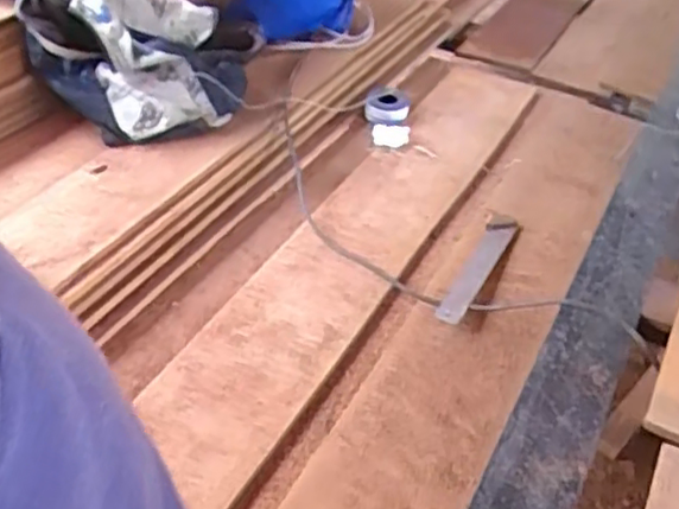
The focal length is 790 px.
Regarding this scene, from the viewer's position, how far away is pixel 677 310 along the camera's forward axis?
109.2 centimetres

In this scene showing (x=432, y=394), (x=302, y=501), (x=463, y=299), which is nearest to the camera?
(x=302, y=501)

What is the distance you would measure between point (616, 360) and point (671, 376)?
0.073 meters

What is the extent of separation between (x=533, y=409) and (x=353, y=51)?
111.7 centimetres

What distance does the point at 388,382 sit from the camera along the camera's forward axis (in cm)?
105.5

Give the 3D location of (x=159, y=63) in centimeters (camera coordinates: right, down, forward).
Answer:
(-31.2, -33.2, 139.8)

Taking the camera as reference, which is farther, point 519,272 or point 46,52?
point 46,52

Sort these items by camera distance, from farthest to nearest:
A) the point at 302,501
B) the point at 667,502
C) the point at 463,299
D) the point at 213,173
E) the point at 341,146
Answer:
the point at 341,146 → the point at 213,173 → the point at 463,299 → the point at 302,501 → the point at 667,502

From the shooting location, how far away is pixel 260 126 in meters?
1.470

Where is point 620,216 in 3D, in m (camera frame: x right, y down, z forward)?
(0.465, -0.063, 1.289)

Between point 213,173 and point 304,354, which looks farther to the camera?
point 213,173

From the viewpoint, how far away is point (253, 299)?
3.820 feet

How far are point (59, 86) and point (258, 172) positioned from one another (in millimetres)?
384

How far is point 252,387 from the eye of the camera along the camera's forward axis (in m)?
1.013

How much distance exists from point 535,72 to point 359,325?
4.337 ft

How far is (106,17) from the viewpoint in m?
1.373

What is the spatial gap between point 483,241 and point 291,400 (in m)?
0.493

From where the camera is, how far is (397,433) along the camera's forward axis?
97.4cm

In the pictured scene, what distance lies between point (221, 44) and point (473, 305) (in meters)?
0.717

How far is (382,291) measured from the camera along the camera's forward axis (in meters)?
1.203

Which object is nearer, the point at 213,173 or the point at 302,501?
the point at 302,501

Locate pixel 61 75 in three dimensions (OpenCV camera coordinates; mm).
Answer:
(-490, -315, 1426)

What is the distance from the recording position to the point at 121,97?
54.87 inches
